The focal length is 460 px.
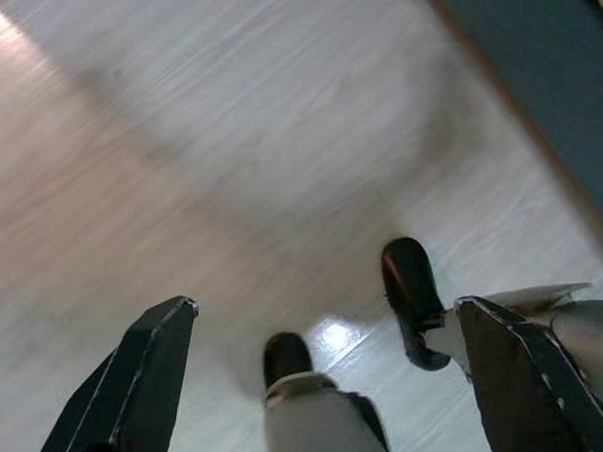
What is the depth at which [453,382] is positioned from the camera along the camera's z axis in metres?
0.661

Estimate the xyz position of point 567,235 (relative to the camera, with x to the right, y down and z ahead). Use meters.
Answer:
(0.391, 0.014, 0.681)

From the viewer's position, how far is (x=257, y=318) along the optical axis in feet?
2.074

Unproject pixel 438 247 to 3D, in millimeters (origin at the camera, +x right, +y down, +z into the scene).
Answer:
(196, 30, 661)

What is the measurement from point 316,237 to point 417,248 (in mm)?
140

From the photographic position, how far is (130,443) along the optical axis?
69mm

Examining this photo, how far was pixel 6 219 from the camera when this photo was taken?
0.606 metres

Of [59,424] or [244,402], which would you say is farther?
[244,402]

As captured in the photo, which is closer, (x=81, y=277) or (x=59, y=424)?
(x=59, y=424)

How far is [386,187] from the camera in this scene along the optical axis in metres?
0.654

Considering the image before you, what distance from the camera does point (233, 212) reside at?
2.072 feet

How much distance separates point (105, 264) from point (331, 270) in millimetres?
308

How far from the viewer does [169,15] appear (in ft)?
2.061

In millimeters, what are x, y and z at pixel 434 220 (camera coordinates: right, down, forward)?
(189, -7, 660)

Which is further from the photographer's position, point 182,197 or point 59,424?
point 182,197

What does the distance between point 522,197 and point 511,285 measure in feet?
0.425

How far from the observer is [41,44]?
2.019 feet

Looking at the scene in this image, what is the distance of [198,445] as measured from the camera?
62.1 cm

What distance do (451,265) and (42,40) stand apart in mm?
640

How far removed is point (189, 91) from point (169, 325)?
58.6 centimetres

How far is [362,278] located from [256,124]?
260mm
